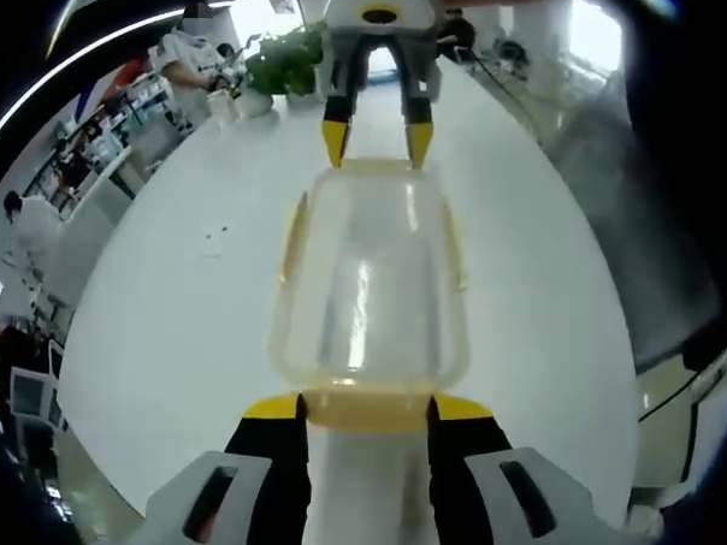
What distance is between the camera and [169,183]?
22.71 inches

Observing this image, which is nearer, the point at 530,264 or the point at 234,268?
the point at 530,264

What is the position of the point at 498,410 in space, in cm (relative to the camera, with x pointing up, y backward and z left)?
(-12.9, -18.8, -12.6)

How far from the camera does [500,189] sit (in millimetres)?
338

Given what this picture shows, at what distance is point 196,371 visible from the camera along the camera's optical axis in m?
0.251

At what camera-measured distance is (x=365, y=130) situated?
489 mm

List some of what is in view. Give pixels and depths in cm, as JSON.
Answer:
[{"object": "round white worktop", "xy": [165, 324], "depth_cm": 29.7}]

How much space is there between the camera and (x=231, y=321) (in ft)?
0.929

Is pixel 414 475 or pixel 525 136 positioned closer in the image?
pixel 414 475

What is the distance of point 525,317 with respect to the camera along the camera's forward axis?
0.761 ft

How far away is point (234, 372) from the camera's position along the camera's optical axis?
0.247 m

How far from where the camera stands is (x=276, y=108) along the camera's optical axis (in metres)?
0.707

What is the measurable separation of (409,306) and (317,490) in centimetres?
19.7

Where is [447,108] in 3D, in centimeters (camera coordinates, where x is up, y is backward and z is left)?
(41.0, -51.9, -20.9)

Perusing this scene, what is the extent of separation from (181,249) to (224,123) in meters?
0.616

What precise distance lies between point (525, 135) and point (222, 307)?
66.8 cm

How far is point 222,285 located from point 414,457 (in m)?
0.314

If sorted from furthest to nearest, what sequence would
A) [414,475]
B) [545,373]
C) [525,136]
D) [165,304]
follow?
1. [525,136]
2. [165,304]
3. [545,373]
4. [414,475]
